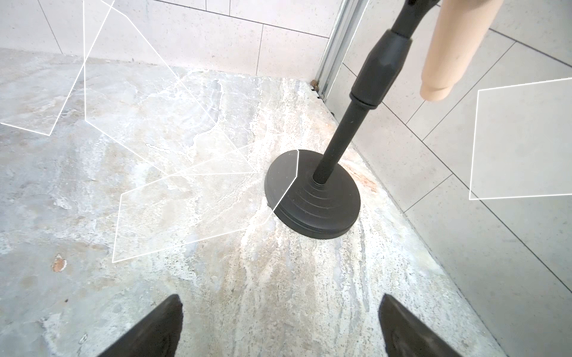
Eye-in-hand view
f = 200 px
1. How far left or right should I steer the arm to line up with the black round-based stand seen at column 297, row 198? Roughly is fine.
Right by 2 centimetres
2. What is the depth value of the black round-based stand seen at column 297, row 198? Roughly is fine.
Roughly 22 centimetres
